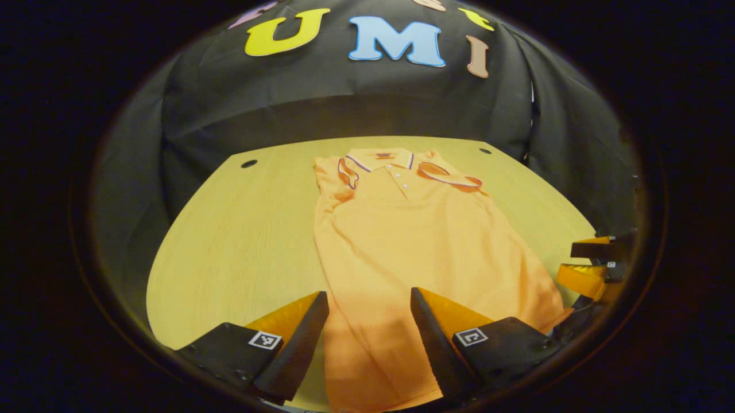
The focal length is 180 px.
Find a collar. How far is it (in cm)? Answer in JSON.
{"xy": [371, 159], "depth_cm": 47.3}
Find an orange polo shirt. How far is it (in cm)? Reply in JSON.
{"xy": [414, 231], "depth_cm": 28.4}
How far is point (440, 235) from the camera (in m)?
0.273
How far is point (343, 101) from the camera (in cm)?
54.8
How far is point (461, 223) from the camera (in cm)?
28.9
